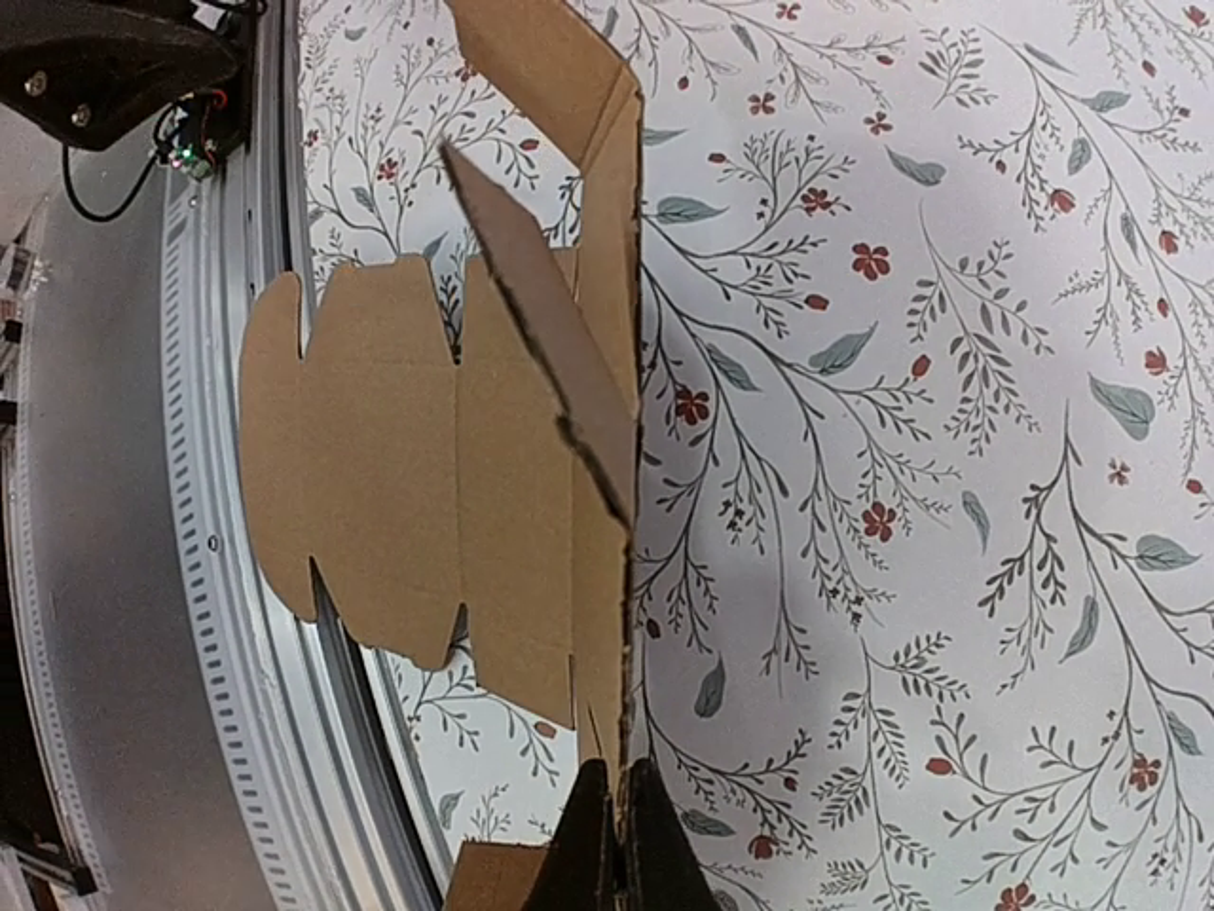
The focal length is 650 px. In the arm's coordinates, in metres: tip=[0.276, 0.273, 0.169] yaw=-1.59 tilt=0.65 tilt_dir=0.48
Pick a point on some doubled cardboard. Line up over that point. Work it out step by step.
Doubled cardboard: pixel (414, 479)
Where the gripper would land: (759, 632)
Offset right in the image ≈ -0.151 m
Offset up in the image ≈ 0.067 m
Image right, in the arm's axes = (cos(yaw), sin(yaw)) = (cos(-1.59), sin(-1.59)) = (-0.019, -1.000)
Image up, in the arm's axes = (-sin(yaw), cos(yaw)) = (1.000, -0.019)
Move = offset right × image right + offset up × image up = -0.151 × (-0.019, -1.000) + 0.067 × (1.000, -0.019) = (0.070, 0.150) m
New position = tip + move = (0.276, 0.273) + (0.070, 0.150) = (0.346, 0.423) m
Distance to move = √(0.070² + 0.150²) = 0.166 m
Lined up before the move (within 0.02 m)? 0.166 ≥ 0.02, so no
